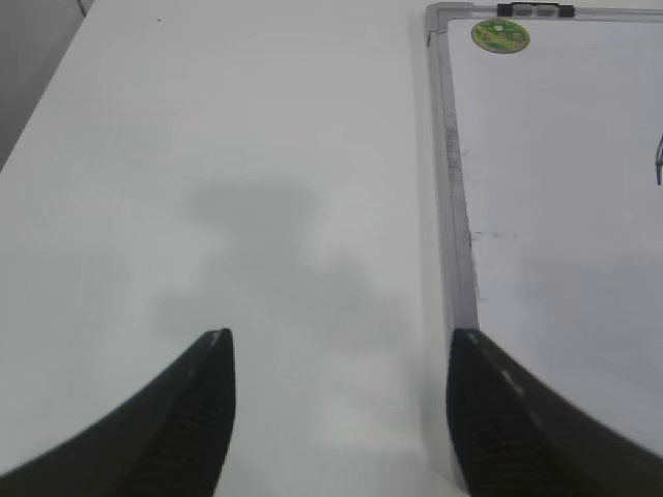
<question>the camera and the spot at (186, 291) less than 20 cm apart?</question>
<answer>Nope</answer>
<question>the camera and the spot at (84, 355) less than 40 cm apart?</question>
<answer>Yep</answer>
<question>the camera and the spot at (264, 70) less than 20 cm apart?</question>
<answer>Nope</answer>
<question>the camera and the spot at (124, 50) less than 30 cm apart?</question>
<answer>Nope</answer>
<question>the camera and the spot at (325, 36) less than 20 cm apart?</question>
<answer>Nope</answer>
